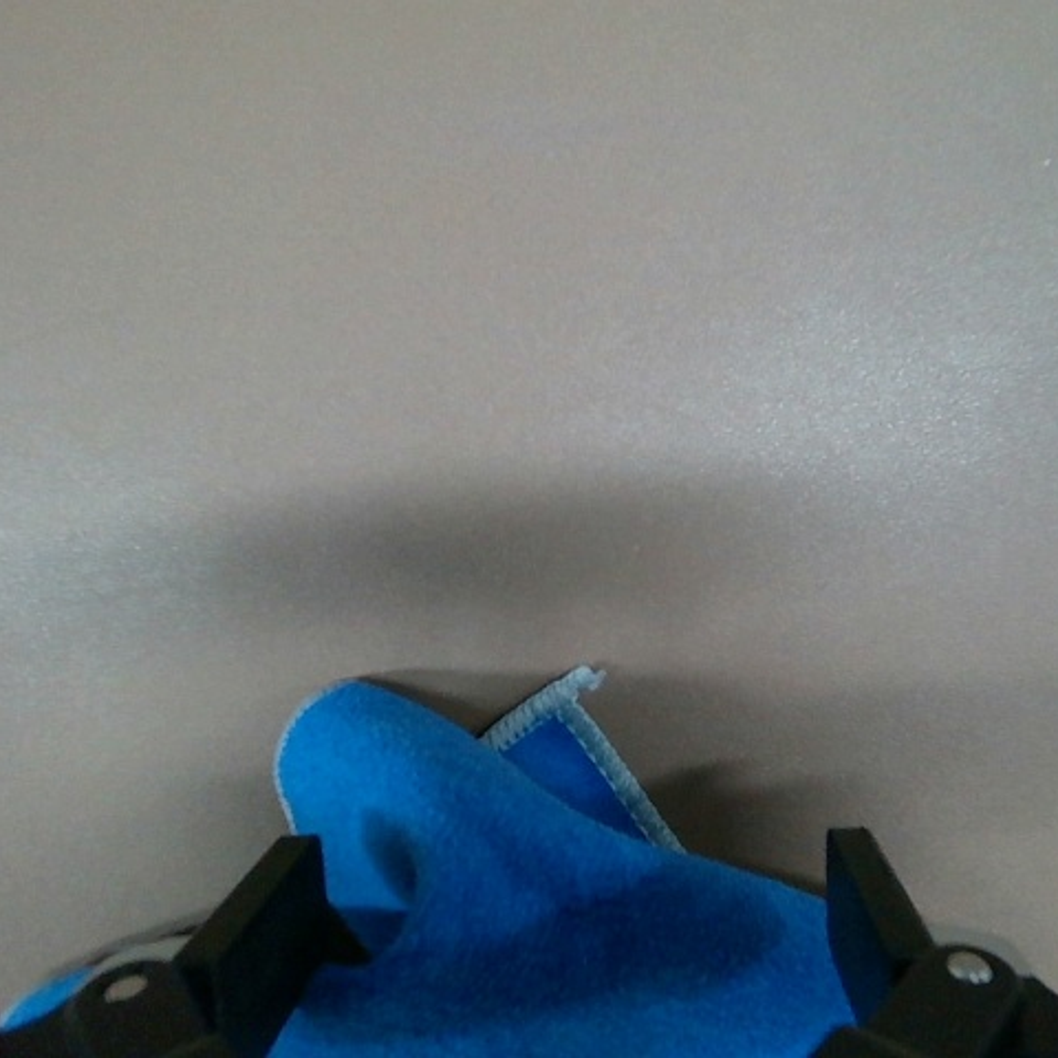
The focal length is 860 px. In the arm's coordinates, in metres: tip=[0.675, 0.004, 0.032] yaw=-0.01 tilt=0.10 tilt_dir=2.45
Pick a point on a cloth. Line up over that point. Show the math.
Cloth: pixel (545, 902)
Where the gripper would land: (579, 842)
Gap right in the picture ≈ -0.005 m
Gap up in the picture ≈ -0.008 m
Picture right, in the arm's axes = (cos(yaw), sin(yaw)) = (cos(-0.01), sin(-0.01)) = (1.000, -0.010)
Picture up, in the arm's axes = (-sin(yaw), cos(yaw)) = (0.010, 1.000)
Move = gap right * picture right + gap up * picture up = -0.005 * (1.000, -0.010) + (-0.008) * (0.010, 1.000) = (-0.005, -0.008) m
Target = tip + move = (0.675, 0.004) + (-0.005, -0.008) = (0.670, -0.004) m
Length of the move = sqrt((-0.005)^2 + (-0.008)^2) = 0.009 m
Already lined up (within 0.02 m)? 0.009 < 0.02, so yes
